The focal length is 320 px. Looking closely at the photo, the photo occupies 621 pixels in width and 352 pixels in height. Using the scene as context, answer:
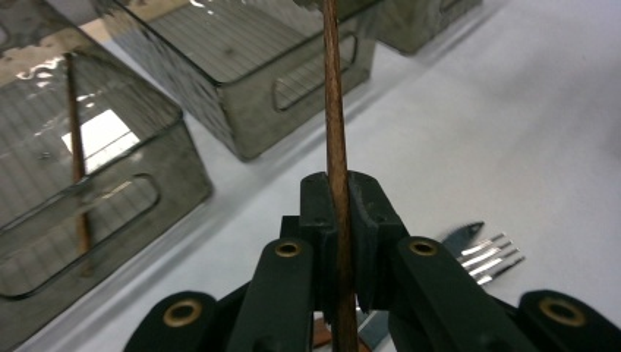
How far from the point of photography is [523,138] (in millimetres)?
253

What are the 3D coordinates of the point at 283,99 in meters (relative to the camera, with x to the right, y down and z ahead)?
(-0.019, -0.054, 0.224)

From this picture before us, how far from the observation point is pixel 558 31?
335 mm

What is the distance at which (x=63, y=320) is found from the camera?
18.3 cm

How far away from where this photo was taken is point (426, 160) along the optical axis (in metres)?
0.243

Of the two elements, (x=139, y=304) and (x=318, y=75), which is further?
(x=318, y=75)

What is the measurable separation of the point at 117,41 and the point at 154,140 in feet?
0.792

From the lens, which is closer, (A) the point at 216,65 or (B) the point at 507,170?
(B) the point at 507,170

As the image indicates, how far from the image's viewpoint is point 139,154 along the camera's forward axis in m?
0.160

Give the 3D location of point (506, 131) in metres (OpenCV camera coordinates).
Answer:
(0.160, -0.037, 0.258)

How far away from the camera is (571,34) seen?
331mm

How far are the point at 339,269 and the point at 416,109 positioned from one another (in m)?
0.224

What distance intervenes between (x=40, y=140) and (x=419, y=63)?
343 mm

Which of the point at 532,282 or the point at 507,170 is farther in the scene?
the point at 507,170

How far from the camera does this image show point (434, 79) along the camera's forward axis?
0.968 ft

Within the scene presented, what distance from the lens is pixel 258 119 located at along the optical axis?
219mm

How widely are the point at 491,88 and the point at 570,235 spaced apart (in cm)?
14.4
